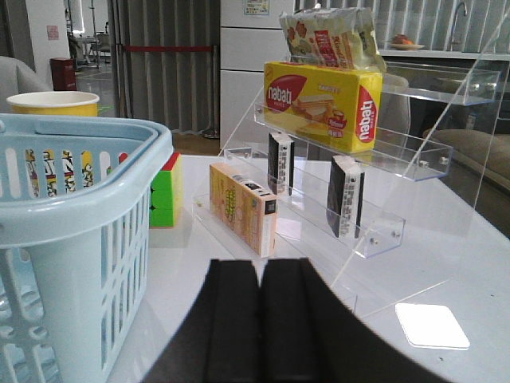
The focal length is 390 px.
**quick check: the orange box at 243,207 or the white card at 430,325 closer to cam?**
The white card.

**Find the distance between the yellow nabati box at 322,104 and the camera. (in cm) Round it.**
49 cm.

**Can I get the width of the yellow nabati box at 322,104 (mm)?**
92 mm.

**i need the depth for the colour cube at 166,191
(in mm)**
561 mm.

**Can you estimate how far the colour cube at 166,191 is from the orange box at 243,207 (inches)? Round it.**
5 in.

